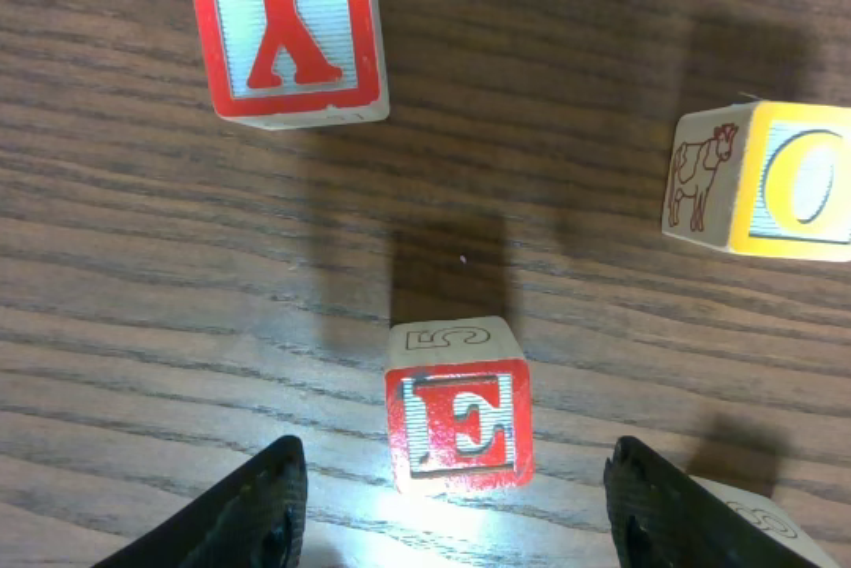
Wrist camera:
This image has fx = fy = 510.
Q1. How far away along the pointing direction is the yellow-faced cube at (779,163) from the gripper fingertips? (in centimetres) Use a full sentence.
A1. The axial distance from the jaws to the yellow-faced cube at (779,163) is 2.9cm.

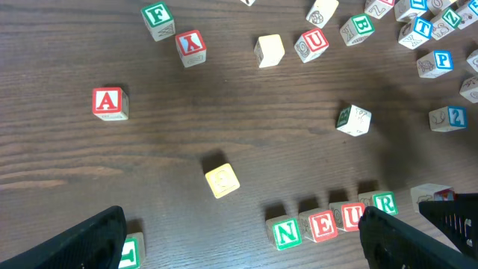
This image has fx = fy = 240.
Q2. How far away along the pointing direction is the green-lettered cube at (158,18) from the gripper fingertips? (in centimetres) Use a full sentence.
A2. The axial distance from the jaws to the green-lettered cube at (158,18) is 25.6cm.

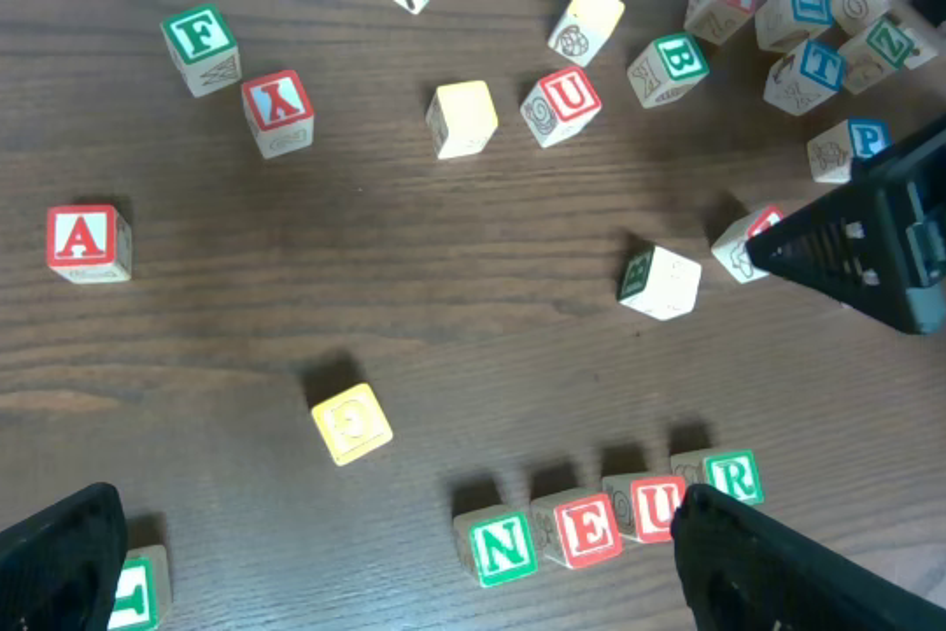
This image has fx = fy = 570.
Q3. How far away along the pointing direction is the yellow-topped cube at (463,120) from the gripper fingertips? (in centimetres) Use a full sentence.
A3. The axial distance from the jaws to the yellow-topped cube at (463,120) is 25.4cm.

